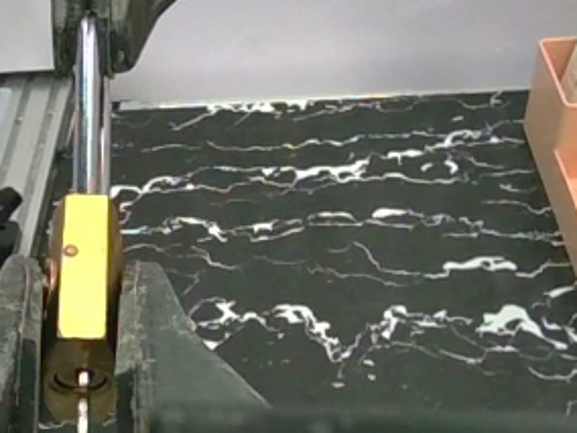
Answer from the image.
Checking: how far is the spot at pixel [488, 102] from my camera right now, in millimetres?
Roughly 827 millimetres.
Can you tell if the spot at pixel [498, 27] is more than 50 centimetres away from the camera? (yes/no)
Yes.
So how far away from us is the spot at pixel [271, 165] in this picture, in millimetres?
Roughly 779 millimetres.
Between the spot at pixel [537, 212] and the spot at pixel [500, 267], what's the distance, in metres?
Roughly 0.07 metres.
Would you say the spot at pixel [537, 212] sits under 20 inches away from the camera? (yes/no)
No.
